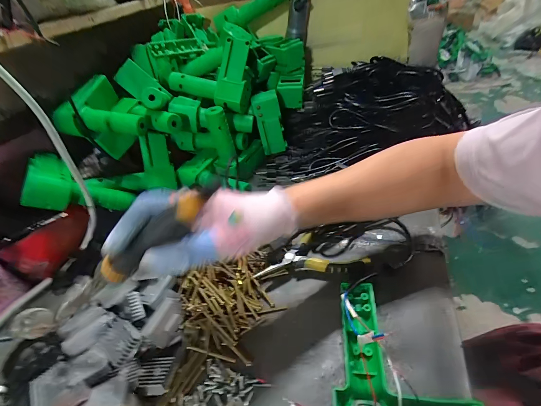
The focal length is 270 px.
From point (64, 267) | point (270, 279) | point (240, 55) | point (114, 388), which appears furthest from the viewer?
point (240, 55)

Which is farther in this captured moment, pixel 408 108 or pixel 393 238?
pixel 408 108

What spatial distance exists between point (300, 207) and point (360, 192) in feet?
0.214

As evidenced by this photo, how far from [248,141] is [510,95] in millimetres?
2602

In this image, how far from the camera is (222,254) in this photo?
221 millimetres

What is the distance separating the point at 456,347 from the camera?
10.89 inches

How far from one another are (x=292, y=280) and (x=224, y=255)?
0.559 ft

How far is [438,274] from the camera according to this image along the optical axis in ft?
1.088

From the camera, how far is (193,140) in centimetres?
53.0

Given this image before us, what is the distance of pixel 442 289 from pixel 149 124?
0.505m

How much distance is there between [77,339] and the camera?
0.298 metres

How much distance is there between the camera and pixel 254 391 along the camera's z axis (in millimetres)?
274

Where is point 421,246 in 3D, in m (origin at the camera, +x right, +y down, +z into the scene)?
(0.205, 0.059, 0.372)

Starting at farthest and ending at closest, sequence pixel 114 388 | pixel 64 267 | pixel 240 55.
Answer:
pixel 240 55 → pixel 64 267 → pixel 114 388

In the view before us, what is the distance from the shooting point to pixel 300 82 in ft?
1.787

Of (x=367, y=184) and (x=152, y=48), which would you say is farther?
(x=152, y=48)

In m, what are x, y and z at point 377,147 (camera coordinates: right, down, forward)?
(0.196, -0.102, 0.504)

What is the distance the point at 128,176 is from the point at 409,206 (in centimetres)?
46.1

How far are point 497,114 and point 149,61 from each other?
95.50 inches

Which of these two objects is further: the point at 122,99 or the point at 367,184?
the point at 122,99

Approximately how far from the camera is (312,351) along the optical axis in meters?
0.296

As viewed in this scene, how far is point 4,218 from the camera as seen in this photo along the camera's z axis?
1.463 ft

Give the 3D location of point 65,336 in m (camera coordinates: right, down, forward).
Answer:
(-0.248, 0.161, 0.331)
